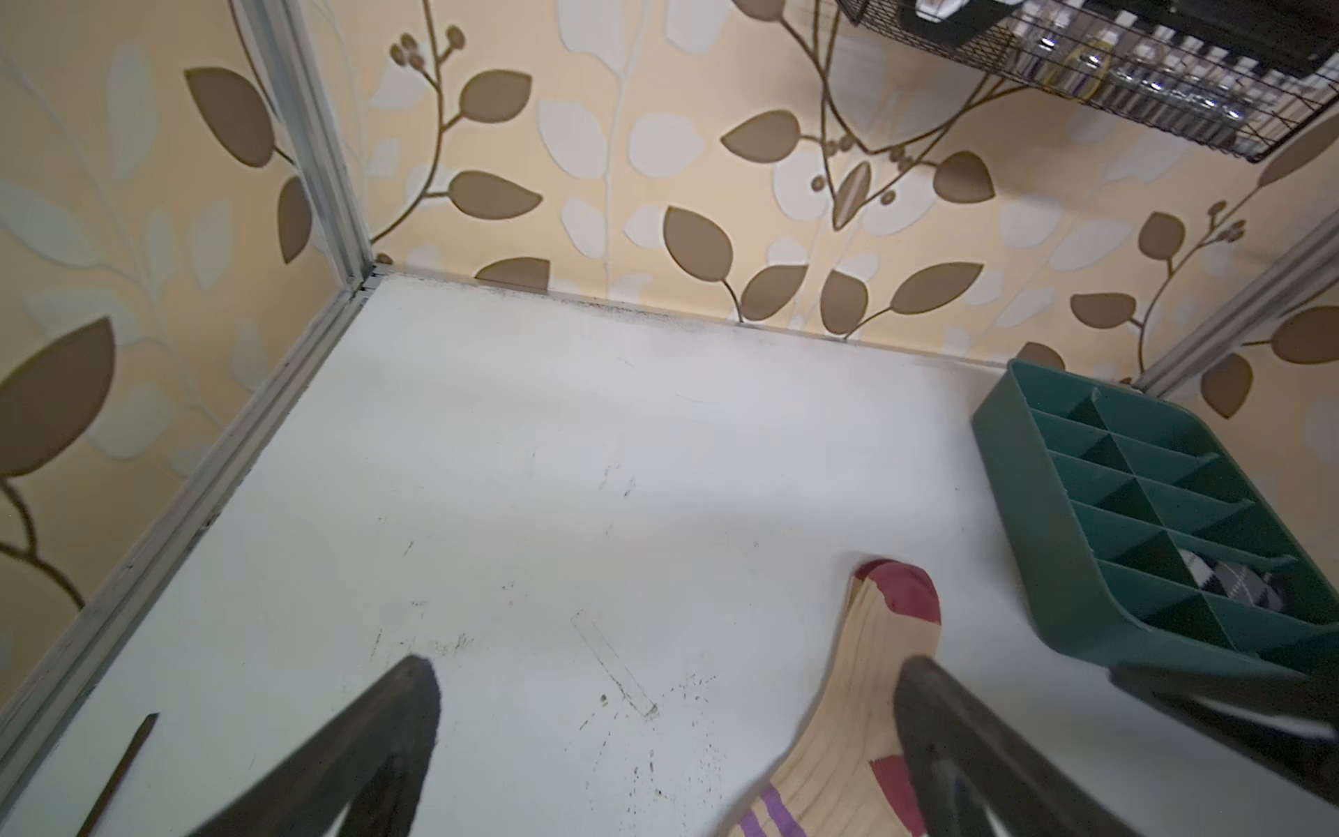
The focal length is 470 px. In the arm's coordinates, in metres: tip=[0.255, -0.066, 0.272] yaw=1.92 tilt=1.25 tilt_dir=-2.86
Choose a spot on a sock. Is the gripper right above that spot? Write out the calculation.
Sock: pixel (839, 789)
Where the gripper would land: (576, 834)
Error right in the image ~ 0.174 m
Error up in the image ~ 0.023 m
Image right, in the arm's axes = (cos(yaw), sin(yaw)) = (cos(1.92), sin(1.92)) = (-0.342, 0.940)
Image up, in the arm's axes = (-sin(yaw), cos(yaw)) = (-0.940, -0.342)
Move = error right * image right + error up * image up = 0.174 * (-0.342, 0.940) + 0.023 * (-0.940, -0.342) = (-0.081, 0.156) m
Target = tip + move = (0.255, -0.066) + (-0.081, 0.156) = (0.174, 0.090) m
Length of the move = sqrt((-0.081)**2 + 0.156**2) = 0.176 m
Lined up (within 0.02 m)? 0.176 >= 0.02, so no
